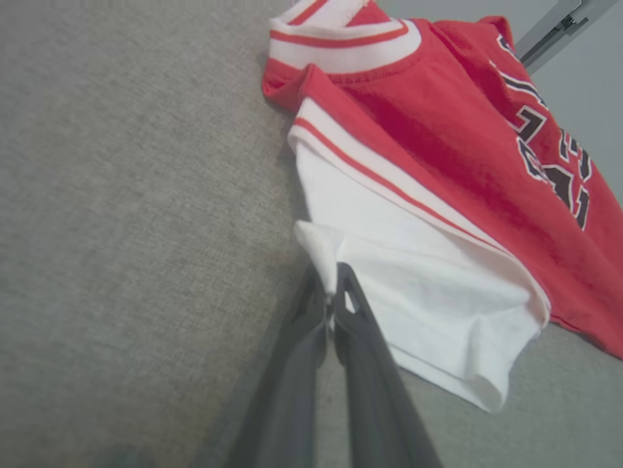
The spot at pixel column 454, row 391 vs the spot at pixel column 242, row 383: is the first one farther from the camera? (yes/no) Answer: yes
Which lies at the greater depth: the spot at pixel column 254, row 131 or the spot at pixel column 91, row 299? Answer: the spot at pixel column 254, row 131
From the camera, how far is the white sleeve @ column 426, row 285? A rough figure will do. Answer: around 13 cm
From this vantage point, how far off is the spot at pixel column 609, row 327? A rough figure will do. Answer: around 19 cm
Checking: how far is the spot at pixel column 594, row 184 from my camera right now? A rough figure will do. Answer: around 25 cm
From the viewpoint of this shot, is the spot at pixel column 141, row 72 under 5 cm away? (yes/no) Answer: no
